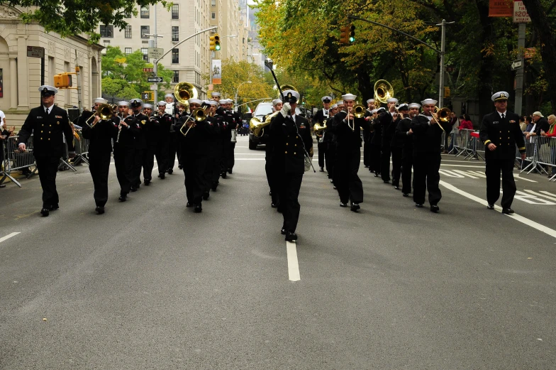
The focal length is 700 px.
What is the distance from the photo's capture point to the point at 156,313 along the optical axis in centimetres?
568

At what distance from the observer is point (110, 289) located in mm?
6465

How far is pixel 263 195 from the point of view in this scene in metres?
14.2

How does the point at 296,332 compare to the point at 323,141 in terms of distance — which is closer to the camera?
the point at 296,332

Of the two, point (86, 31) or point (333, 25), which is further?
point (333, 25)

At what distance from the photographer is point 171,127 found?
18.0m

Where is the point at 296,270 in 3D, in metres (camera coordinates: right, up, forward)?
(0.19, -0.89, 7.32)

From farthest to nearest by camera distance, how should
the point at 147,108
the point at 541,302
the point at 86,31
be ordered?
the point at 86,31
the point at 147,108
the point at 541,302

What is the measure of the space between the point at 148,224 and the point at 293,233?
98.7 inches

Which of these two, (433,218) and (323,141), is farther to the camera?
(323,141)

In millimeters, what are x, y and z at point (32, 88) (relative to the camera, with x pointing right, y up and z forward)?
(-13929, 5483, 39656)

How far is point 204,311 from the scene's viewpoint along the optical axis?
5.75 metres

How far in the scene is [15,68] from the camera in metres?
39.3

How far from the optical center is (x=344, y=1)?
31375mm

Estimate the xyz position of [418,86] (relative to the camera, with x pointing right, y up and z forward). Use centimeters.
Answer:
(855, 602, 4259)

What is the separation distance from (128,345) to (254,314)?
1.17 m

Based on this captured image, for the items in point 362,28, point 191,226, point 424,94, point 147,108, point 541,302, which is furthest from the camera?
point 424,94

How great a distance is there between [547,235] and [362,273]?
396 centimetres

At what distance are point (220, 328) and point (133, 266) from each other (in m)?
2.42

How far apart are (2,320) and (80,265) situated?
2053 mm

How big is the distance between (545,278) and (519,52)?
16211 mm

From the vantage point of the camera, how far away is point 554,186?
57.0 feet

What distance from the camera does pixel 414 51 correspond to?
122ft
